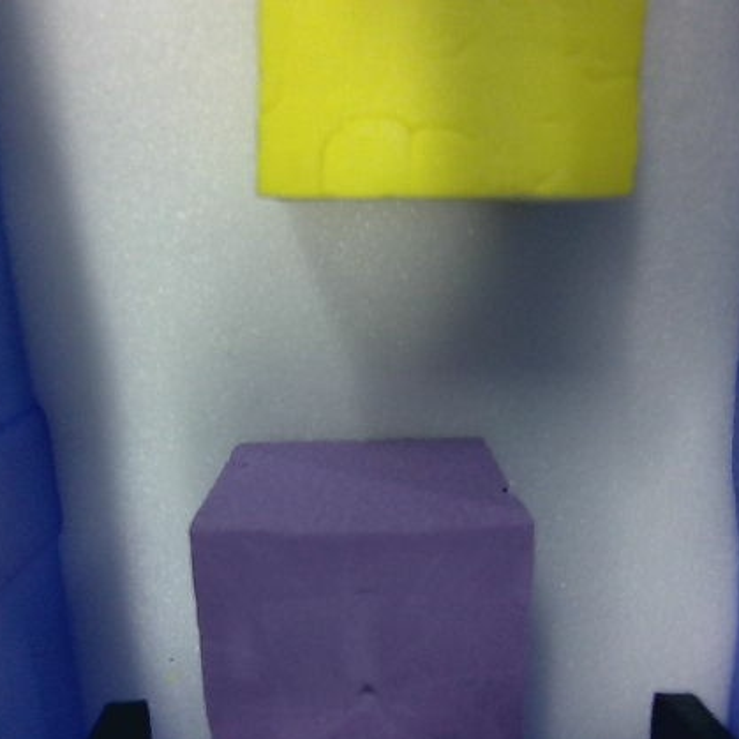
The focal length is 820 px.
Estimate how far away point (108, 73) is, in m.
0.183
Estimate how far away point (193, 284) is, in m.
0.193
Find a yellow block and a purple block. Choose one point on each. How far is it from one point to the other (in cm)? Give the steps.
Yellow block: at (450, 97), depth ≈ 12.6 cm
Purple block: at (362, 625), depth ≈ 14.6 cm
Gap in the image plane ≈ 8.7 cm
Depth gap = 14.6 - 12.6 = 2.0 cm
Total distance = √(gap in the image plane² + depth gap²) = √(8.7² + 2.0²) = 8.9 cm
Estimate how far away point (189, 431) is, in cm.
20.0
